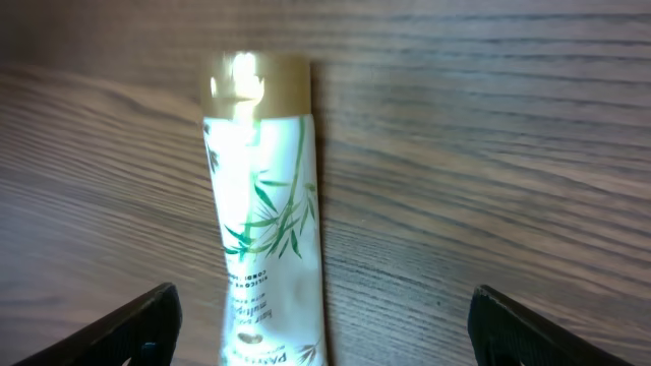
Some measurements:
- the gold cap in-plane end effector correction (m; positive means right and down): [-0.03, -0.05]
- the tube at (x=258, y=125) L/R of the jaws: left
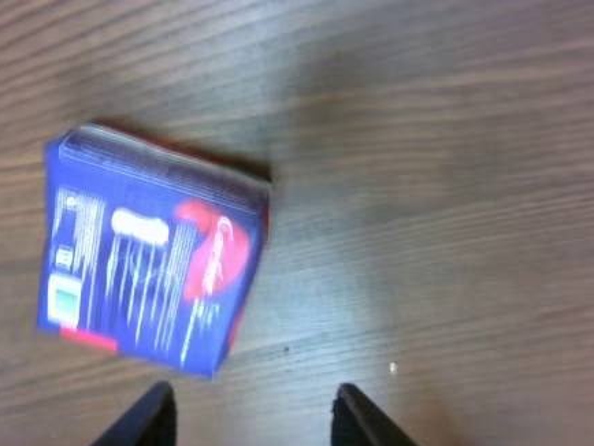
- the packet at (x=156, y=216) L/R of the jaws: left
